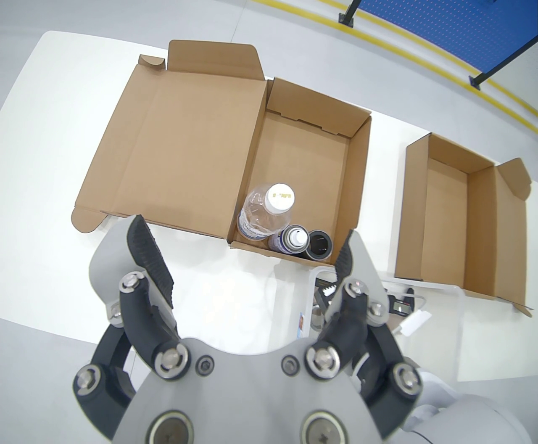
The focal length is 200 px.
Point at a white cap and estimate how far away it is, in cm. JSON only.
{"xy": [279, 196], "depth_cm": 21.2}
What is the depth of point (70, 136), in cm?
36.5
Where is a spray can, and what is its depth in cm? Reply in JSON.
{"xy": [292, 241], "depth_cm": 30.0}
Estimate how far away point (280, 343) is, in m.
0.370
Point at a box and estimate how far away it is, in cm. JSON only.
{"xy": [199, 130], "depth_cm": 35.5}
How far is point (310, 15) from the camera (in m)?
1.570
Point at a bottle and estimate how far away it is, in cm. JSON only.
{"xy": [273, 219], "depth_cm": 25.2}
